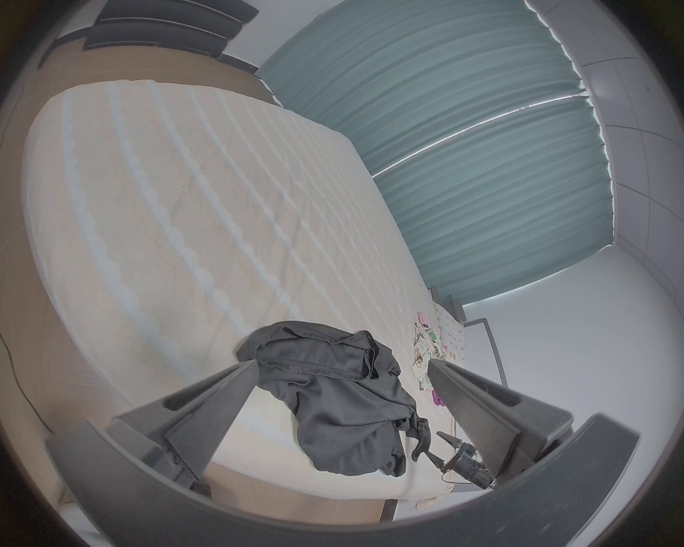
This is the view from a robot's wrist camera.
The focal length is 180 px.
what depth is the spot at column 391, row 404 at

approx. 0.387 meters

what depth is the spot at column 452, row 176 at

approx. 1.305 meters

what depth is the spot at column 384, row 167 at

approx. 1.448 meters

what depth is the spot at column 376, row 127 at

approx. 1.290 meters

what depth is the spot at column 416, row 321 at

approx. 0.862 meters

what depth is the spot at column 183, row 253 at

approx. 0.161 meters

